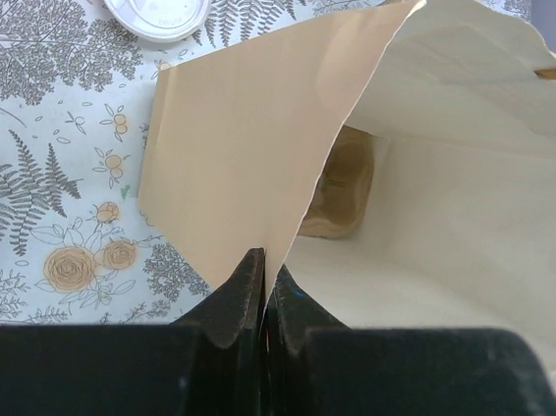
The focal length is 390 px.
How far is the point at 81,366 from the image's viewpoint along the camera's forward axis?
31 mm

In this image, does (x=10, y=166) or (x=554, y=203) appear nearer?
(x=554, y=203)

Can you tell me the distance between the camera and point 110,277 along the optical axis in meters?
0.337

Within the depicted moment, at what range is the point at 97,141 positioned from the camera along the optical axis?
321mm

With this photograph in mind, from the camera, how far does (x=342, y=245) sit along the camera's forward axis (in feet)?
1.257

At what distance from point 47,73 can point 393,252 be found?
32.6cm

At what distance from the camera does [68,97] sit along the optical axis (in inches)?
12.09

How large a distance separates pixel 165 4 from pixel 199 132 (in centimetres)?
18.0

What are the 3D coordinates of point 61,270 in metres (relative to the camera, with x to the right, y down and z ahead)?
(-0.184, 0.053, 0.319)

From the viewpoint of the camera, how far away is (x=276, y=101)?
0.143 m

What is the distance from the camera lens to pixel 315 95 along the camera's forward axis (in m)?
0.123

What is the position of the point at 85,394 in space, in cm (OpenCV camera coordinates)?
(-1.5, 1.5, 3.0)

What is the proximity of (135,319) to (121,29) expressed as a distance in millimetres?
255

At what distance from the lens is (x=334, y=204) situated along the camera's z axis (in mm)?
391

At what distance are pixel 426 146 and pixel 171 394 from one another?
0.333 metres

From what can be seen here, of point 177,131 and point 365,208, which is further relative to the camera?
point 365,208

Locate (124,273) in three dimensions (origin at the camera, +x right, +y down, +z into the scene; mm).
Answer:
(-139, 59, 342)

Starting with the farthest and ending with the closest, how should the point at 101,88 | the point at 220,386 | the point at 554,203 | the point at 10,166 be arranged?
the point at 101,88
the point at 10,166
the point at 554,203
the point at 220,386

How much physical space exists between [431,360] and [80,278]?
1.149 feet

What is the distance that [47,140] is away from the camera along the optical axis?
304 mm

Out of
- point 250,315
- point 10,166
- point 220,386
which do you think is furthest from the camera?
point 10,166

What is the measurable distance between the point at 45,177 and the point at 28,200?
0.023 m
